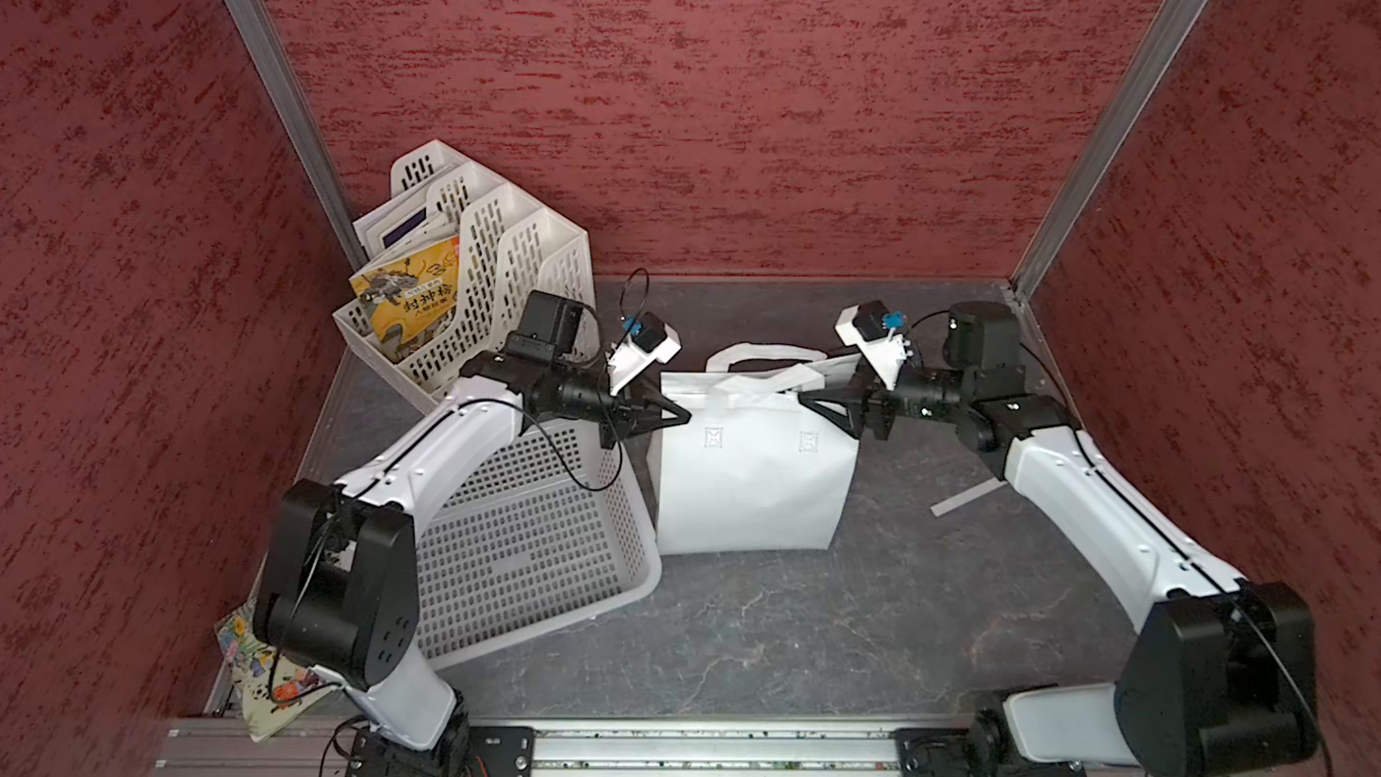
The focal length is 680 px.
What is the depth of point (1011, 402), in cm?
63.3
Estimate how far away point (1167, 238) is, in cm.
92.0
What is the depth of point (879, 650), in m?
0.84
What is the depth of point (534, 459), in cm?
93.8
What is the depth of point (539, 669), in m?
0.82
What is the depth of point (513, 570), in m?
0.89
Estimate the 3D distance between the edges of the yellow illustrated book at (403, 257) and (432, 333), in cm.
13.5
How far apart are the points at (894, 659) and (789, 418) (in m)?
0.33
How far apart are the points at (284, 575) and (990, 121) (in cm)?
105.3
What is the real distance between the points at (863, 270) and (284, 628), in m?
1.07
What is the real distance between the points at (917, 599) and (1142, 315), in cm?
52.1
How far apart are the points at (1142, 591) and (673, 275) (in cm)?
91.3
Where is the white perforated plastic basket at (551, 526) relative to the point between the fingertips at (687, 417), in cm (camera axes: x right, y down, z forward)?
-18.1, 16.3, 13.3
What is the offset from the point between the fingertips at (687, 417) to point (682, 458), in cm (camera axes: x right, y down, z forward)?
-0.6, 5.0, 1.1
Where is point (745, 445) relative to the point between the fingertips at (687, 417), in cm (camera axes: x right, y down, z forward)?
6.8, 3.4, 0.8
